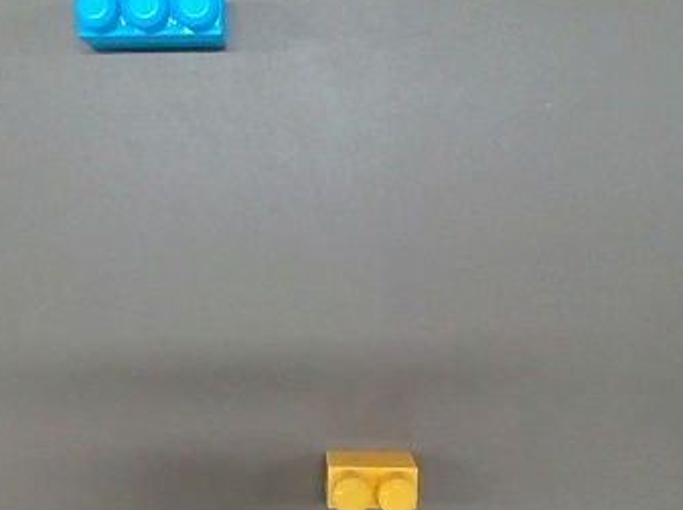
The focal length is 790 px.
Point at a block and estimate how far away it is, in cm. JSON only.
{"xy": [144, 15], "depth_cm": 49.2}
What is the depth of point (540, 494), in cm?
58.4
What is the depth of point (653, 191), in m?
0.546
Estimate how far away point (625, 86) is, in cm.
53.5
